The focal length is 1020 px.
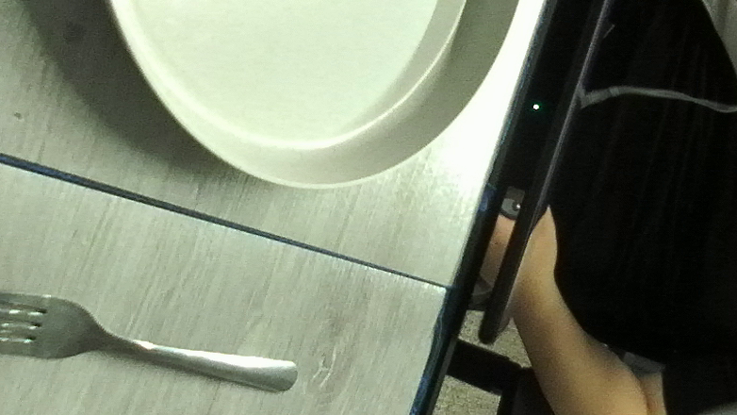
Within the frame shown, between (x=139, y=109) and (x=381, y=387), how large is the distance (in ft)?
0.720

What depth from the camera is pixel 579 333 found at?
1.042m

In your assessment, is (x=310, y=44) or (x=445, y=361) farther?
(x=445, y=361)

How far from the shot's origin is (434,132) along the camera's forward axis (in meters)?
0.509

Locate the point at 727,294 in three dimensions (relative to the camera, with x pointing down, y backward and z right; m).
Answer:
(0.089, -0.996, 0.363)

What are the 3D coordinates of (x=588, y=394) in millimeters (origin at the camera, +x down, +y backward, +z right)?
(195, -1044, 230)

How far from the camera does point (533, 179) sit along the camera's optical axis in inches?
23.64

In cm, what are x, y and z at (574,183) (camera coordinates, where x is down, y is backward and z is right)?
(-2.5, -105.4, 21.8)

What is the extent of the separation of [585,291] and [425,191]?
1.887 ft

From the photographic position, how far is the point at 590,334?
1109 mm

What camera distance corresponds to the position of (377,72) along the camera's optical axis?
0.501 m

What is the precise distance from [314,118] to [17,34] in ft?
0.472

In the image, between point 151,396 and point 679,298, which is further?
point 679,298

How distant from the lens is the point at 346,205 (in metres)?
0.510

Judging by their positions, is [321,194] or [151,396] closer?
[151,396]

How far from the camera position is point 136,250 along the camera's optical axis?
43.0 centimetres

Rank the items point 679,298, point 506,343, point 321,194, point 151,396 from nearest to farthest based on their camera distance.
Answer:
point 151,396 → point 321,194 → point 679,298 → point 506,343

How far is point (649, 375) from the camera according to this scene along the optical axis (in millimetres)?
1063

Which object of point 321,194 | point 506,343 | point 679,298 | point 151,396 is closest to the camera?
point 151,396

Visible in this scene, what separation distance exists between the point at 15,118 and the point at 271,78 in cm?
11.4

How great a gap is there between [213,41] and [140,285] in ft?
0.345

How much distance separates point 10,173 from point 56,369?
0.082 meters

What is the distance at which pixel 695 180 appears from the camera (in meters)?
1.014
